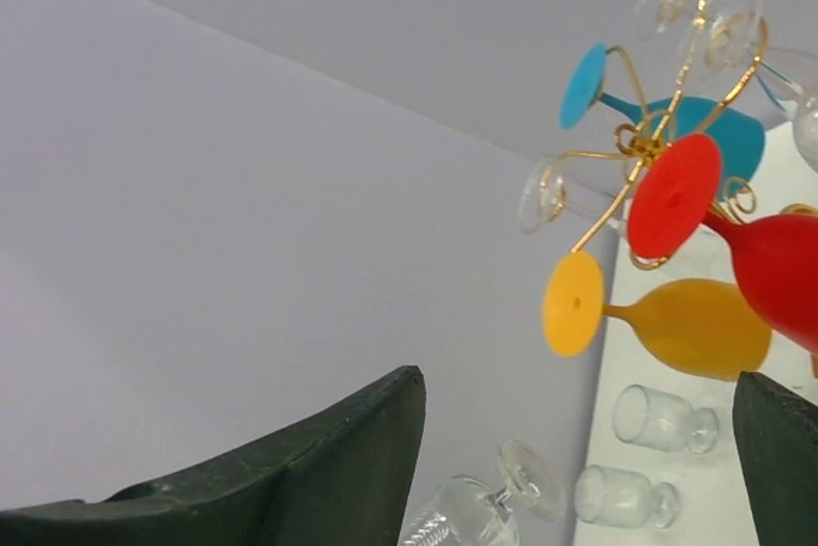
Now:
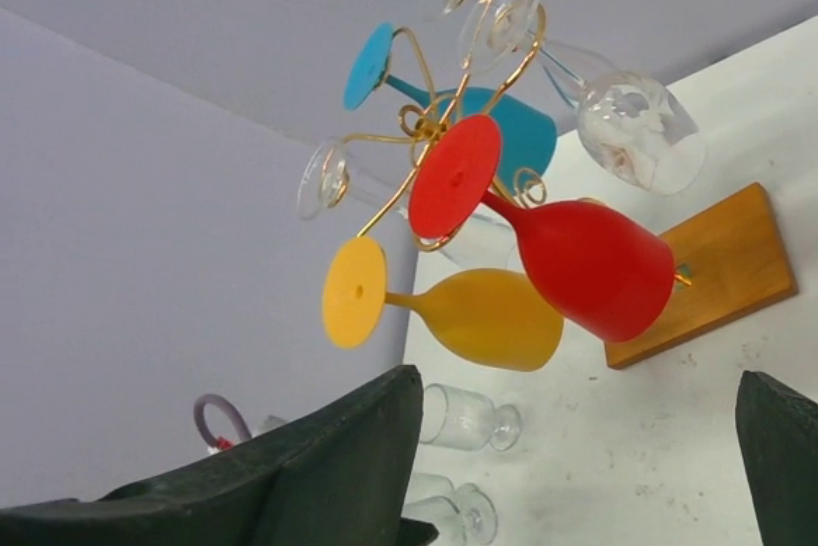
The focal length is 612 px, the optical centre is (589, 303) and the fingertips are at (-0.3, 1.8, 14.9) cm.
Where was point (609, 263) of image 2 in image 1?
out of view
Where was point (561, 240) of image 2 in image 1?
[777, 255]
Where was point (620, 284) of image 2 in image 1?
out of view
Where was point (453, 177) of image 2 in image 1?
[670, 198]
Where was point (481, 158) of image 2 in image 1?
[699, 179]
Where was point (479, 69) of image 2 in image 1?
[695, 87]
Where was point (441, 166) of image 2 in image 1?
[657, 186]
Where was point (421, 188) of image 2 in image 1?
[637, 208]
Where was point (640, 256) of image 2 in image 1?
out of view
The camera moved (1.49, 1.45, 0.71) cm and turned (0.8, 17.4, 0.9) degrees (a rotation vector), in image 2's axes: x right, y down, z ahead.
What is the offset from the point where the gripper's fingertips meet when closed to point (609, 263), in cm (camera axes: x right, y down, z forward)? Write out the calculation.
Same point in image 1: out of view, so can't triangulate
Depth by eye ~ 38.7 cm
Right of the camera = (x - centre x) * depth / focal length = (609 - 589) * 38.7 / 612 = 1.3 cm
Down from the camera = (y - centre y) * depth / focal length = (263 - 303) * 38.7 / 612 = -2.5 cm
Offset = (right, down, depth) - fingertips = (1.3, -2.5, 38.7) - (-0.3, 1.8, 14.9) = (1.6, -4.3, 23.8) cm
Would the fingertips close on that exact spot? no
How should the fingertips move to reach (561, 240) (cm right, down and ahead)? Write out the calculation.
Same point in image 1: (777, 255)
Lens distortion: small
Corrected for the turn = (777, 255) rotated by (-0.8, -17.4, -0.9) degrees = (585, 264)
Disparity in x = 585 - 561 = 24 px
Pixels from centre = 585 - 589 = -4 px
Depth = (focal length * move right - pixels from centre * move ahead) / disparity = (612 * 1.49 - (-4) * 0.71) / 24 = (911.88 - (-2.84)) / 24 = 914.72 / 24 = 38.1 cm
Right of the camera = (x - centre x) * depth / focal length = (561 - 589) * 38.1 / 612 = -1.7 cm
Down from the camera = (y - centre y) * depth / focal length = (240 - 303) * 38.1 / 612 = -3.9 cm
Offset = (right, down, depth) - fingertips = (-1.7, -3.9, 38.1) - (-0.3, 1.8, 14.9) = (-1.4, -5.7, 23.2) cm
Would the fingertips close on that exact spot? no
